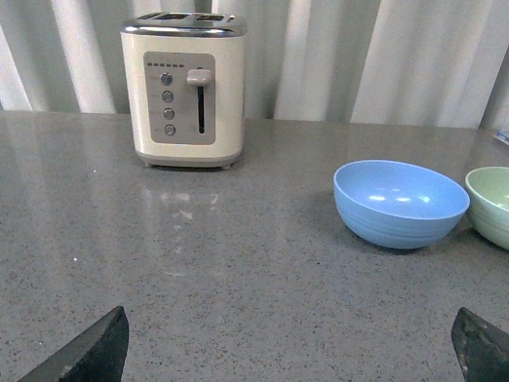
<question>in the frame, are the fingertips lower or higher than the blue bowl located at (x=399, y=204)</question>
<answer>The fingertips are lower in the frame.</answer>
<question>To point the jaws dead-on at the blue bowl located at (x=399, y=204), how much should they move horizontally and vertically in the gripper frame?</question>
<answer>It's 16.2 cm right and 11.7 cm down in the gripper's frame.</answer>
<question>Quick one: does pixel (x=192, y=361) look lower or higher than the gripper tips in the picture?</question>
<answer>In the picture, pixel (x=192, y=361) appears lower than the gripper tips.</answer>
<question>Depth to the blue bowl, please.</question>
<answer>Around 44.4 cm.</answer>
